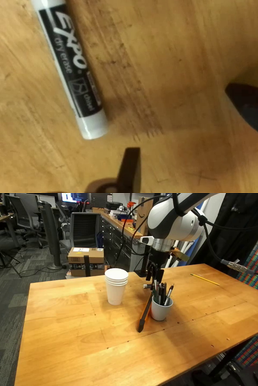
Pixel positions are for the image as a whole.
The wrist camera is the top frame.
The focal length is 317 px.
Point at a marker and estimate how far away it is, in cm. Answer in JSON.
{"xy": [71, 57], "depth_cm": 17.6}
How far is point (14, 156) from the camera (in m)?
0.218
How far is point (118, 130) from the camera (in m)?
0.215
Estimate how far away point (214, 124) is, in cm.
21.7
